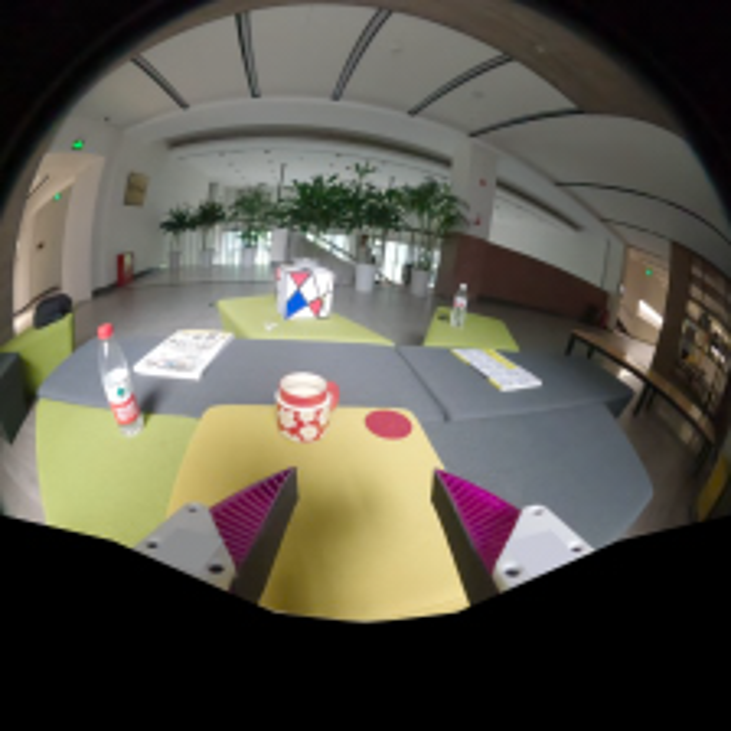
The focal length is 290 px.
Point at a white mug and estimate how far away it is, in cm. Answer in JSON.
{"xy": [305, 406], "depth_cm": 42.9}
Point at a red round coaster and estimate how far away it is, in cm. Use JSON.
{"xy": [389, 425], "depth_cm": 53.2}
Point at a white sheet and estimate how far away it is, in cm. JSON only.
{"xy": [500, 370], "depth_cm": 95.2}
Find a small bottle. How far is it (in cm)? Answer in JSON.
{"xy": [461, 301], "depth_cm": 142.4}
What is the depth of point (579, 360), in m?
1.341
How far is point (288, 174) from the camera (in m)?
6.935
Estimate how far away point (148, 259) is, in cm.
451.7
